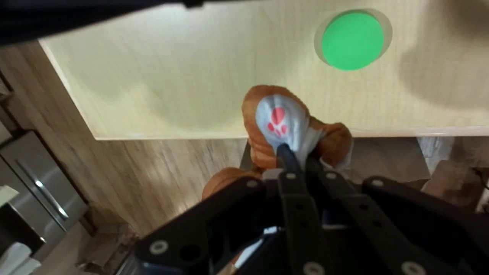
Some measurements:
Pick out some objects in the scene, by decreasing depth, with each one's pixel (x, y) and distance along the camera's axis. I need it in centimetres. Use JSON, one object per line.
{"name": "green round disc", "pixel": [352, 41], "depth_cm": 33.8}
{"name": "white cloth", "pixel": [280, 119], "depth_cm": 15.7}

